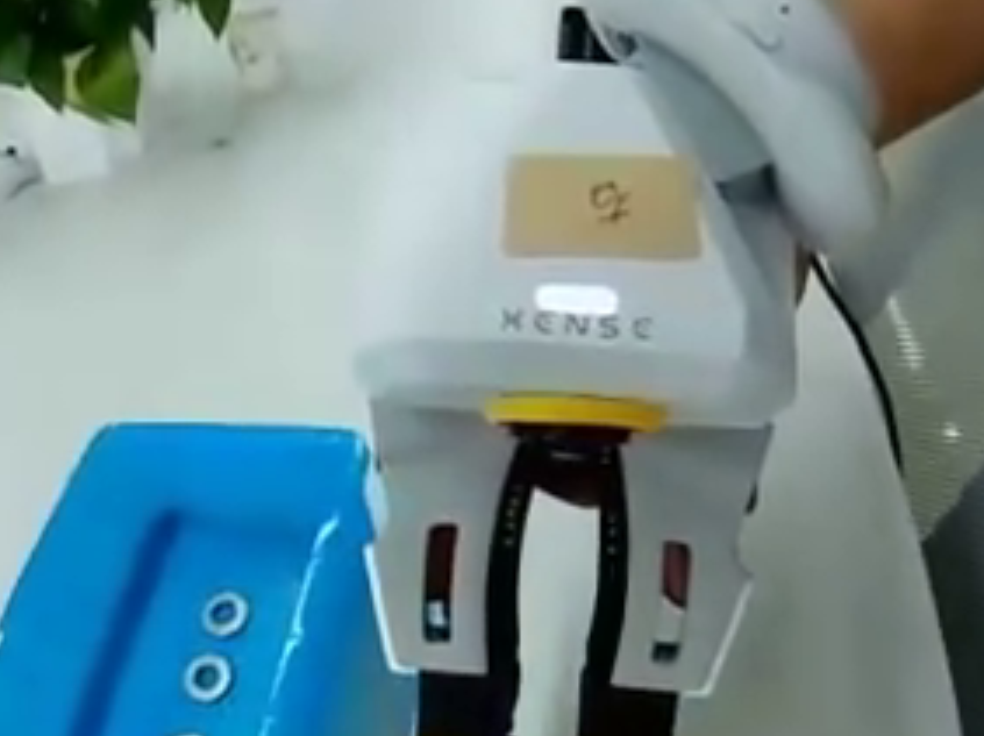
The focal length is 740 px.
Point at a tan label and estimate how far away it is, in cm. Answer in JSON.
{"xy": [626, 207], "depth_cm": 9.1}
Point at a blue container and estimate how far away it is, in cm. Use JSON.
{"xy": [197, 556], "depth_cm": 28.1}
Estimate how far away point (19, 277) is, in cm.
45.7
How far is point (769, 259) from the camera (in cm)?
10.8
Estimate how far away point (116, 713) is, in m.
0.233
